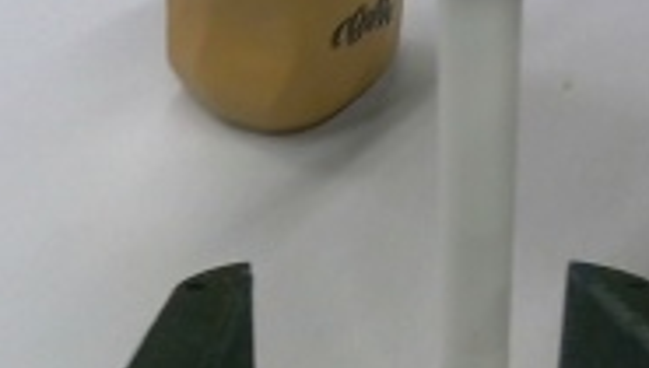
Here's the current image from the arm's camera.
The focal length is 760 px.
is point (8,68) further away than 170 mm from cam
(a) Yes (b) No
(a)
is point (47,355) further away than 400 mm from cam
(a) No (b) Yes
(a)
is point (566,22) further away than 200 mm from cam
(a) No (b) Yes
(b)
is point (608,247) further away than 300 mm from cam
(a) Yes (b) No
(b)
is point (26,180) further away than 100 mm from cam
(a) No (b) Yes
(b)
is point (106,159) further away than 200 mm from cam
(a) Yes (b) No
(a)
